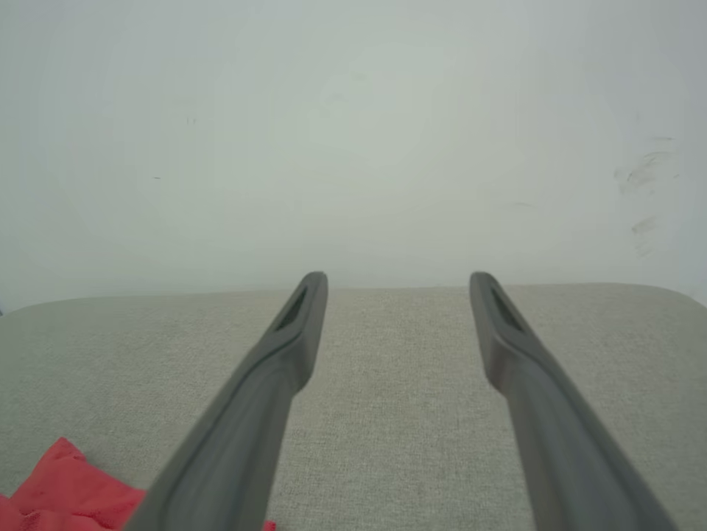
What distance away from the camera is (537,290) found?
1.523ft

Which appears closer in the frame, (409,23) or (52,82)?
(409,23)

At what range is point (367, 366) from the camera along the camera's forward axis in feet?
1.207

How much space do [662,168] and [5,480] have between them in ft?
2.849

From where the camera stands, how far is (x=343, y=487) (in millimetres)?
260

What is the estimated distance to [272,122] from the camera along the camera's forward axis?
60.7 centimetres

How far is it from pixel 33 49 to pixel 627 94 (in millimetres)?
980

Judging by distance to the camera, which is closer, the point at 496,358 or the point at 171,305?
the point at 496,358

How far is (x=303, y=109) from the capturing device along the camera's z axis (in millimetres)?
587

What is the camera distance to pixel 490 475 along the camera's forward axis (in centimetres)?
24.8

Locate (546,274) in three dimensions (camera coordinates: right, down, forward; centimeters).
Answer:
(35.4, 1.7, 62.0)

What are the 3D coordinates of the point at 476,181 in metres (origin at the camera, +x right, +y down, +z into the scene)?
(0.206, -0.141, 0.575)

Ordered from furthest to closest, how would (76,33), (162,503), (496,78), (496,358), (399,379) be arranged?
(76,33)
(496,78)
(399,379)
(496,358)
(162,503)

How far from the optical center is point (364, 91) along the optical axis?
1.818ft

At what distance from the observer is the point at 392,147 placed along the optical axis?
0.582m

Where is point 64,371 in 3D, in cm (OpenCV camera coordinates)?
(-33.5, 12.3, 44.4)

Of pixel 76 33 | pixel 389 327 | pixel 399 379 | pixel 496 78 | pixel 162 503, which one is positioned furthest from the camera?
pixel 76 33

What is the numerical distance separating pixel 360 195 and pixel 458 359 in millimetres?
364

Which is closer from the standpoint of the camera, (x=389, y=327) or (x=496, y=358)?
(x=496, y=358)

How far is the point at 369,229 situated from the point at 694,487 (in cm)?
53.6

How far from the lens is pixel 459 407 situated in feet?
0.992

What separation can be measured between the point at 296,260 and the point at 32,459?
18.06 inches

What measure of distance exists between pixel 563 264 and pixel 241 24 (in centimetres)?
66.1
